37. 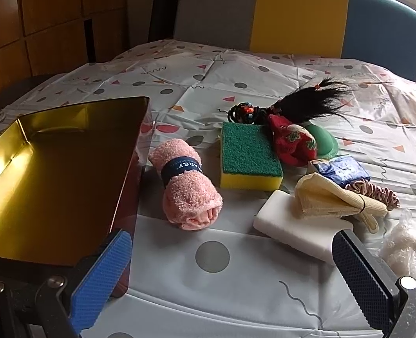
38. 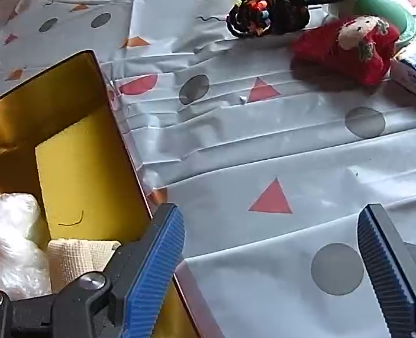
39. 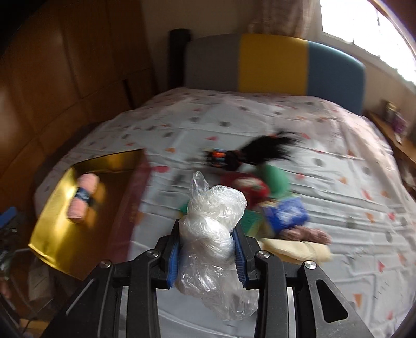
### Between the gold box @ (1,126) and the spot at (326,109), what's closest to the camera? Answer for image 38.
spot at (326,109)

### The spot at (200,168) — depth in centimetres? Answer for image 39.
32.9

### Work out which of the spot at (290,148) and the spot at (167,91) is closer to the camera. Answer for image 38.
spot at (290,148)

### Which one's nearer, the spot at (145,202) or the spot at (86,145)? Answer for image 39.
spot at (145,202)

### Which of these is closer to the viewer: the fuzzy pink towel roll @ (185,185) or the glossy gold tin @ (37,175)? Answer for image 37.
fuzzy pink towel roll

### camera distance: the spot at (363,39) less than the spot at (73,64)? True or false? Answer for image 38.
true

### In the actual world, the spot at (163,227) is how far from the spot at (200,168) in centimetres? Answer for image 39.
14.3

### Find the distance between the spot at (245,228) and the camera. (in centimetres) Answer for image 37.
23.4

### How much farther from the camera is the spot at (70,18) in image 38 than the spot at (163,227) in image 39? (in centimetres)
18.9

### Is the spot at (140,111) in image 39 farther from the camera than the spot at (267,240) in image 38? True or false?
true

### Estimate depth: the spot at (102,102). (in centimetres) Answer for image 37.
34.6

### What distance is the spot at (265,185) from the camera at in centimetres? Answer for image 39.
23.9

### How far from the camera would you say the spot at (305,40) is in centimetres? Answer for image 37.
80.1

